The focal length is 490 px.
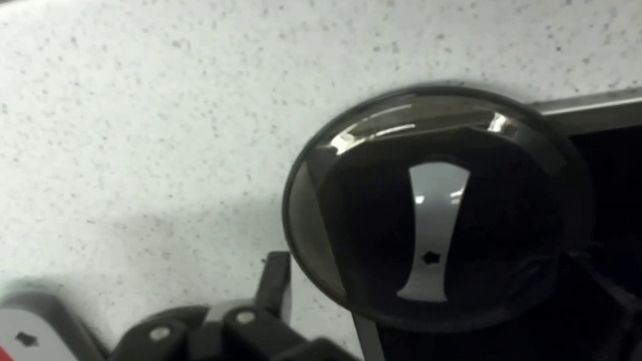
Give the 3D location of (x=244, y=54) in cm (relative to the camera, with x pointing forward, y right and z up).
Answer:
(16.8, -2.5, 4.2)

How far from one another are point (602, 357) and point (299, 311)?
13.8cm

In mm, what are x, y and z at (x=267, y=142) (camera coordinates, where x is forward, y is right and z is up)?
(186, -20, 14)

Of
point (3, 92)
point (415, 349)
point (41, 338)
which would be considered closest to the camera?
point (41, 338)

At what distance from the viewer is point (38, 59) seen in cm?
18.0

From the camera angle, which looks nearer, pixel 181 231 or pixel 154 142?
pixel 154 142

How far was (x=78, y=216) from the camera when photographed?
0.724 ft

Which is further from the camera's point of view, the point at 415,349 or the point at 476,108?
the point at 415,349

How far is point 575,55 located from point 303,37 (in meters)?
0.09

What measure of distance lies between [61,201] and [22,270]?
5.8 cm

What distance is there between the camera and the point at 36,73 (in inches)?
7.22

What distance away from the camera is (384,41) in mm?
158

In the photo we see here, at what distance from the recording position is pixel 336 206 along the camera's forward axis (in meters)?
0.19

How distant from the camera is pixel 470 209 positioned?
178mm

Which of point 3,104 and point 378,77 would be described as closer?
point 378,77

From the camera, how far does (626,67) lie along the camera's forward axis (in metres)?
0.15

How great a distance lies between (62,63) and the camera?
0.590 ft

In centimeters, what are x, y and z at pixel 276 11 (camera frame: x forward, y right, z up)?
(15.8, -1.4, 5.3)

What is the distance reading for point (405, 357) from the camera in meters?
0.24

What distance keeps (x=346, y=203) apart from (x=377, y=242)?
22 mm

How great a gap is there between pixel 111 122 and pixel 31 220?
75mm

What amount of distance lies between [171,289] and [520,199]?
16.5cm

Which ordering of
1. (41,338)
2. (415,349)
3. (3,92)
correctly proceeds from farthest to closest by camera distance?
1. (415,349)
2. (3,92)
3. (41,338)
